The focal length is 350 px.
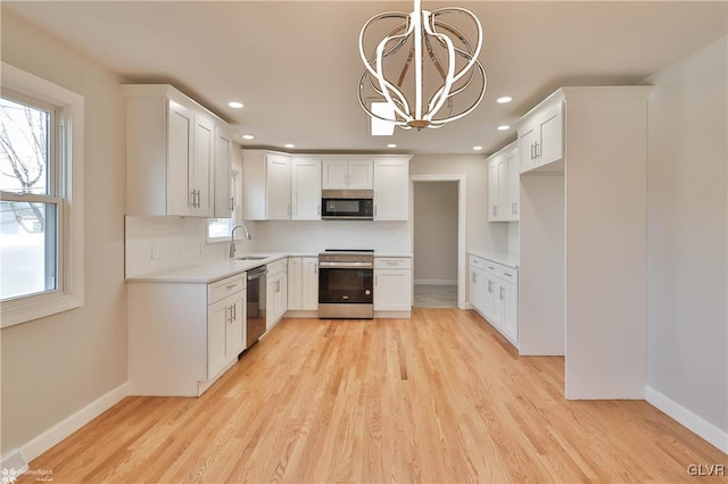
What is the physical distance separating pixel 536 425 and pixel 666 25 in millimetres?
2542

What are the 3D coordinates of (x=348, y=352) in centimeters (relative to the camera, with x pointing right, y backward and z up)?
(-16, -363, -116)

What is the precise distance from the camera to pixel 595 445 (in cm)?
210

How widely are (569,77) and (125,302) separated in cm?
385

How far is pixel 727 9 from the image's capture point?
1.84 metres

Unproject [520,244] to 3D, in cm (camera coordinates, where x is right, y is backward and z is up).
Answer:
(158, -352, -3)

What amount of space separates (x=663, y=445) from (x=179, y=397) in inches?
130

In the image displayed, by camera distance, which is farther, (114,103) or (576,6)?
(114,103)

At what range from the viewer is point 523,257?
350 centimetres

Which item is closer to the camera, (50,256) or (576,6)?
(576,6)

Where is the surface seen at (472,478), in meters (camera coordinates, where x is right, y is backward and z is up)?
(0.57, -1.81, -1.24)

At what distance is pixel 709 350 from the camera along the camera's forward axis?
7.17 ft

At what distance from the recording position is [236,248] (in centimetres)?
486

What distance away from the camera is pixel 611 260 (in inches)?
105

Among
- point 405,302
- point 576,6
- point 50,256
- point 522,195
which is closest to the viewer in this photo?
point 576,6

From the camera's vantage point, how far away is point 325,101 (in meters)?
3.15

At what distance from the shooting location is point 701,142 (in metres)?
2.22

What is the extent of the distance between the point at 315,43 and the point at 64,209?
6.29 feet

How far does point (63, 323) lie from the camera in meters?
2.17

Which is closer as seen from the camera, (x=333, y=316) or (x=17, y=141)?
(x=17, y=141)

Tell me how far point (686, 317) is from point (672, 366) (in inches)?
15.2

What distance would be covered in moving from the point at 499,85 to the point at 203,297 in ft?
9.52

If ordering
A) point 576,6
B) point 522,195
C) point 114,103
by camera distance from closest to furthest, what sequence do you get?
point 576,6 → point 114,103 → point 522,195
